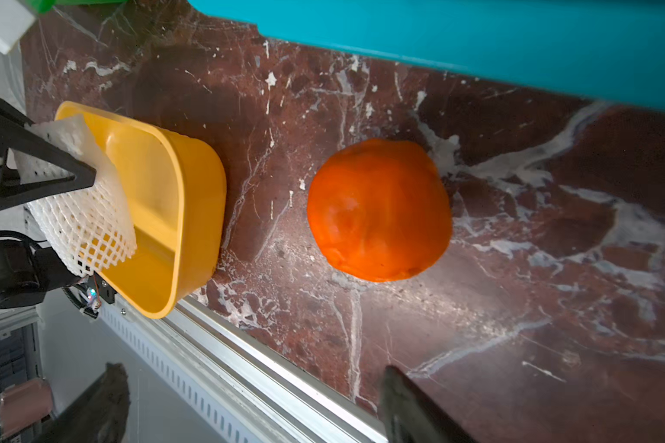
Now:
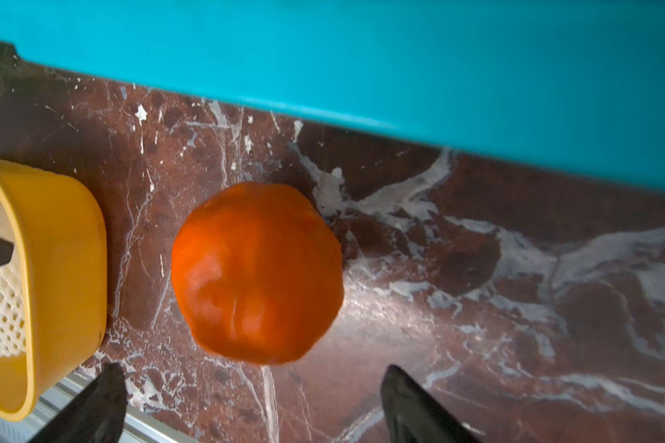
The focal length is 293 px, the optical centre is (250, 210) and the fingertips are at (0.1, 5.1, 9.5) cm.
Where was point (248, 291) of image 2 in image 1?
[378, 216]
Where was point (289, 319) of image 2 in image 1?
[408, 241]
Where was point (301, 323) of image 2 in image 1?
[416, 247]
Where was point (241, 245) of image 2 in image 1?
[379, 182]
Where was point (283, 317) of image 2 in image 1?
[404, 239]
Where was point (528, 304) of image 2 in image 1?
[636, 271]
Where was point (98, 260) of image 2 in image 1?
[220, 201]
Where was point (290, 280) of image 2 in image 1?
[413, 213]
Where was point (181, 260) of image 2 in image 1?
[320, 191]
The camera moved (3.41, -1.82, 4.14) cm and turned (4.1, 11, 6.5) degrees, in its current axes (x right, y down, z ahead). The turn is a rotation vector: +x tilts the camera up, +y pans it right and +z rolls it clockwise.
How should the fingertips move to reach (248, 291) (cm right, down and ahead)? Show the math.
Same point in image 1: (378, 216)
Lens distortion: small
Corrected for the turn = (378, 216) rotated by (-4.1, -11, -6.5) degrees = (317, 225)
Disparity in x = 317 - 248 = 69 px
Pixels from centre = 317 - 250 = 67 px
Depth = (focal length * move right - pixels from centre * move ahead) / disparity = (293 * 3.41 - 67 * 4.14) / 69 = (999.13 - 277.38) / 69 = 721.75 / 69 = 10.5 cm
Right of the camera: about -0.1 cm
Down from the camera: about 2.7 cm
Offset = (right, down, depth) - fingertips = (-0.1, 2.7, 10.5) - (0.1, 5.1, 9.5) = (-0.2, -2.4, 1.0) cm
Between the fingers? no
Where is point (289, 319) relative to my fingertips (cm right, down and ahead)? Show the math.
Same point in image 1: (408, 241)
Lens distortion: small
Corrected for the turn = (408, 241) rotated by (-4.1, -11, -6.5) degrees = (346, 245)
Disparity in y = 245 - 319 = -74 px
Pixels from centre = 245 - 210 = 35 px
Depth = (focal length * move down - pixels from centre * move ahead) / disparity = (293 * (-1.82) - 35 * 4.14) / (-74) = (-533.26 - 144.9) / (-74) = -678.16 / (-74) = 9.2 cm
Right of the camera: about 1.2 cm
Down from the camera: about 3.2 cm
Offset = (right, down, depth) - fingertips = (1.2, 3.2, 9.2) - (0.1, 5.1, 9.5) = (1.1, -1.9, -0.3) cm
Between the fingers? no
